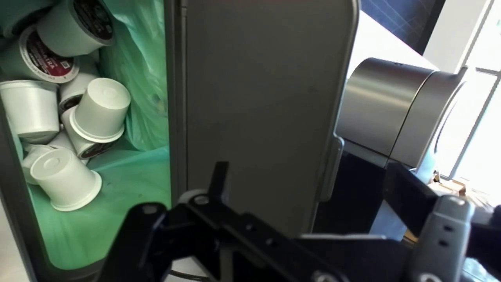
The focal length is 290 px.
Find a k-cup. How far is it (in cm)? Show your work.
Location: (68, 181)
Endpoints: (49, 151), (86, 205)
Apparent span = sqrt((86 - 49)^2 + (205 - 151)^2) = 65 px
Real span: about 6.1 cm
Distance from the camera = focal length * real span / apparent span = 290 * 6.1 / 65 = 27.2 cm
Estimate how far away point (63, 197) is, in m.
0.273
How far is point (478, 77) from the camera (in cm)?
304.3
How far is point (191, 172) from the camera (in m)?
0.238
